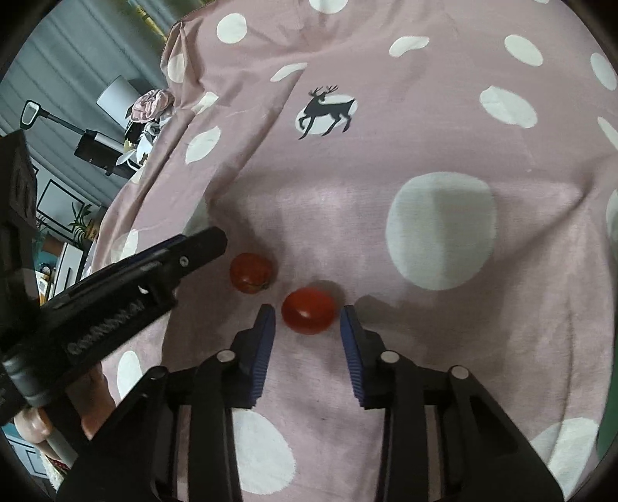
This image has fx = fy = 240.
> How far is the smooth red tomato near (308, 311) from where the picture was taken?
a. 11.6 centimetres
b. 19.2 centimetres
a
> What depth does the camera see the pink bedsheet near (386, 161) at?
a. 32.5 centimetres
b. 65.9 centimetres
c. 7.9 centimetres
d. 16.0 centimetres
d
> distance from camera to pixel (429, 178)?
a. 6.7 centimetres
b. 11.4 centimetres
b
> Distance of pixel (477, 131) from the lens?
a. 29.7 centimetres
b. 6.8 centimetres
c. 14.2 centimetres
c
